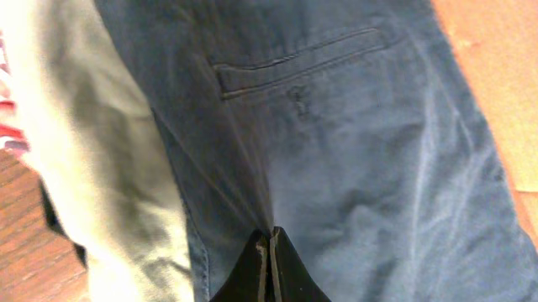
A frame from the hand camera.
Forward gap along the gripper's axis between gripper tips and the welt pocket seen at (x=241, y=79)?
Looks like 83mm.
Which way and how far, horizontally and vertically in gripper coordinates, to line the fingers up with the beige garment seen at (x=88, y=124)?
Shift 88mm left and 27mm up.
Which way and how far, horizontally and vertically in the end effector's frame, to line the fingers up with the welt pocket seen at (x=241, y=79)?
You'd move 14mm left and 44mm up.
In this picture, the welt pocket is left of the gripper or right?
Looks like left.
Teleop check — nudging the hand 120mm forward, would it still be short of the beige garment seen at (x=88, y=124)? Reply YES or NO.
NO.
